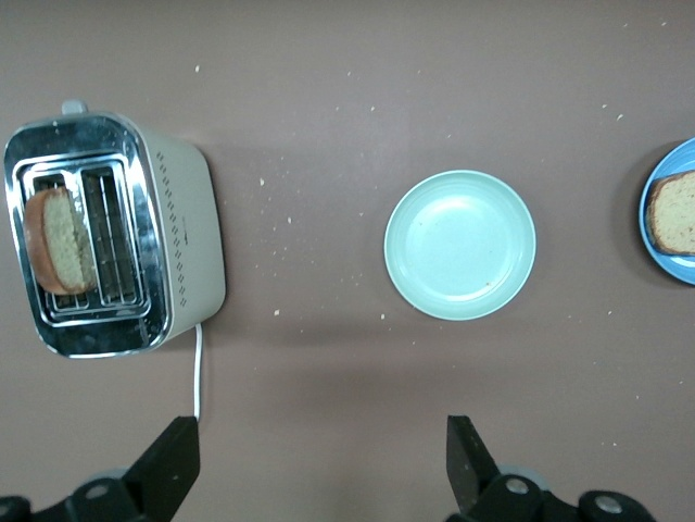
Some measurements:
the bread seen at (675, 212) range from camera - 530 millimetres
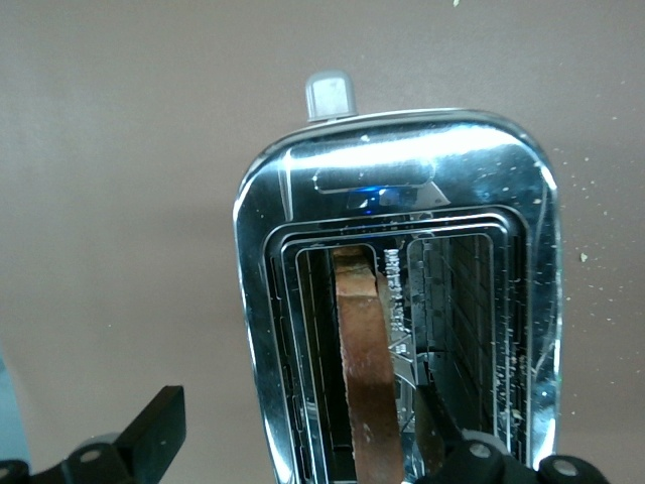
the toaster seen at (398, 304) range from camera - 182 millimetres
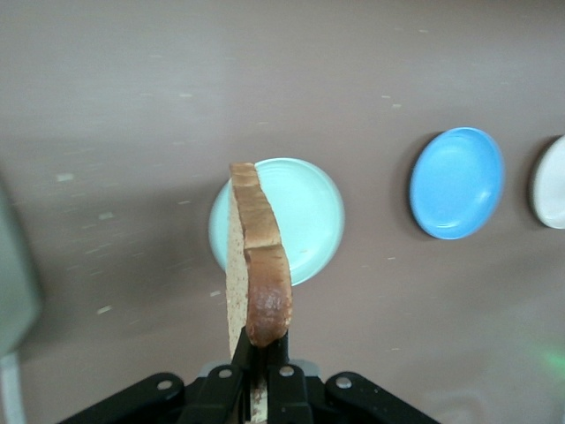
the bread slice seen at (256, 265) range from camera - 141 millimetres
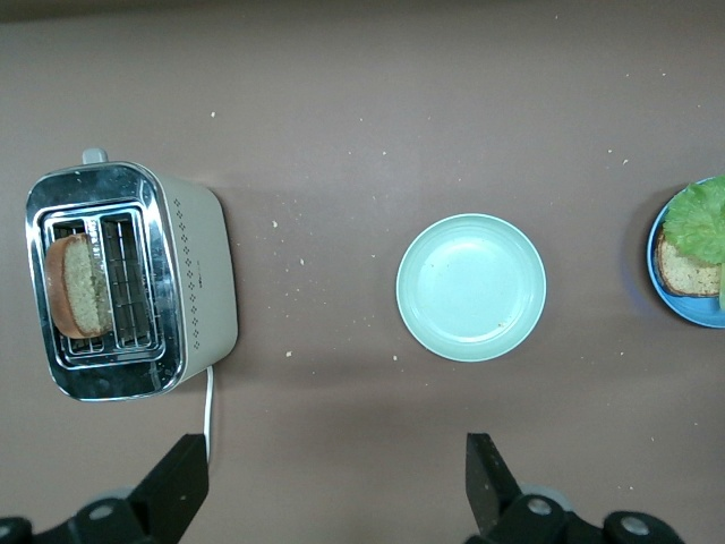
the toaster seen at (202, 272) range from camera - 512 millimetres
